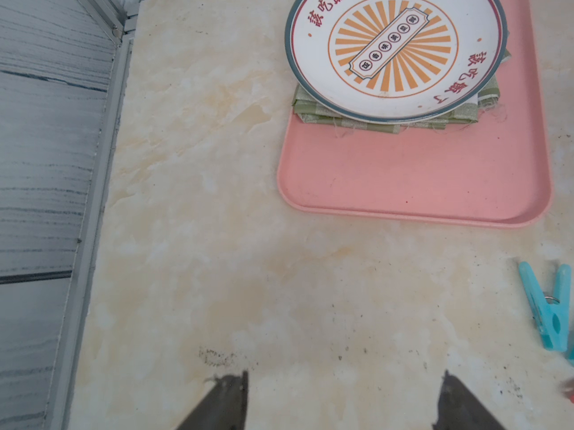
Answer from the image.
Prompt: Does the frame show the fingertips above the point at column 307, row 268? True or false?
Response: False

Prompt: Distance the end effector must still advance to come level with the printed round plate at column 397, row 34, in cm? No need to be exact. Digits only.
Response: 27

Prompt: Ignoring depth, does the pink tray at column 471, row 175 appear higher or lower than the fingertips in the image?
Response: Higher

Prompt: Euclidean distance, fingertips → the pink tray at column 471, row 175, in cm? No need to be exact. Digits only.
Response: 21

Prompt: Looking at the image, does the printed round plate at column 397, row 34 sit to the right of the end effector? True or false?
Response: True

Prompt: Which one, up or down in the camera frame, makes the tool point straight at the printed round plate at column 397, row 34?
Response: up

